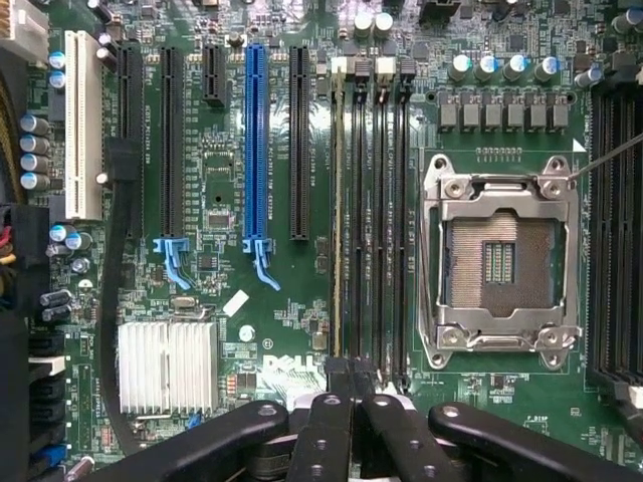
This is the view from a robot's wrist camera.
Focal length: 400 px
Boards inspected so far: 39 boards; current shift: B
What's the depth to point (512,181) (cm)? 18.6 cm.
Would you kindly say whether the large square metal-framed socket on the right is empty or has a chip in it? Empty
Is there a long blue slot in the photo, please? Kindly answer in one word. Yes
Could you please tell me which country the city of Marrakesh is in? Morocco
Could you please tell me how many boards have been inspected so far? 39 boards
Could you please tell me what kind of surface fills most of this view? A green circuit board
